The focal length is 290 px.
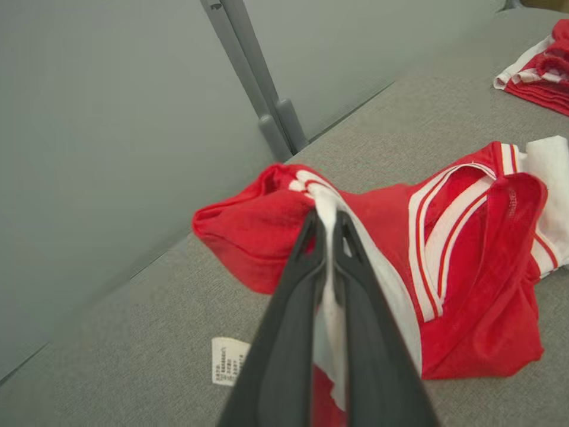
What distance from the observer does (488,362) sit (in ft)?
0.559

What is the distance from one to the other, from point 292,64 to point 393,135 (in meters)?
0.338

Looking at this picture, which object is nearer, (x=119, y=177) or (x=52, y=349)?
(x=52, y=349)

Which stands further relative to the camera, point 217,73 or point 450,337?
point 217,73

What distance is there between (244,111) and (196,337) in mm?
429

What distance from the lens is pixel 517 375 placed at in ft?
0.580

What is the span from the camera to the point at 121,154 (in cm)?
46.5

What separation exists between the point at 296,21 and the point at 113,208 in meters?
0.454

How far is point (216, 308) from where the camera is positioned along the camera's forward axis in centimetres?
27.4

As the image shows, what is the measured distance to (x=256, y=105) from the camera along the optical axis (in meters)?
0.577

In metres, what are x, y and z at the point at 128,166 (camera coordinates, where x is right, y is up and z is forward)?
(-0.245, 0.075, 0.481)

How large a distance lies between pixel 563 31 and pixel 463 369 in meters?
0.391

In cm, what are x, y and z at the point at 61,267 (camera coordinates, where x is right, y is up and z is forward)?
(-35.6, -8.7, 49.7)

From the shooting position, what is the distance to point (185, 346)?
0.866 feet

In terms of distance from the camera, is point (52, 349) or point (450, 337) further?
point (52, 349)

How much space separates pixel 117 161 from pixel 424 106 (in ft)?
1.471

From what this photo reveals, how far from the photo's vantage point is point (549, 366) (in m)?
0.173

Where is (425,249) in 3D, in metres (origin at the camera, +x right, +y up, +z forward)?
(0.113, -0.030, 0.223)

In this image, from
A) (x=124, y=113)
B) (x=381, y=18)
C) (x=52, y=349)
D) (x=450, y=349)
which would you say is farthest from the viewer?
(x=381, y=18)

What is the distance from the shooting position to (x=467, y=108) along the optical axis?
0.305 m

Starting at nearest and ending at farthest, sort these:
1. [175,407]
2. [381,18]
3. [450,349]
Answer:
[450,349]
[175,407]
[381,18]

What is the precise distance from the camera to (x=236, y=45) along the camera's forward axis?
48.3 centimetres

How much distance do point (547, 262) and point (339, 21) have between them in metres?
0.561
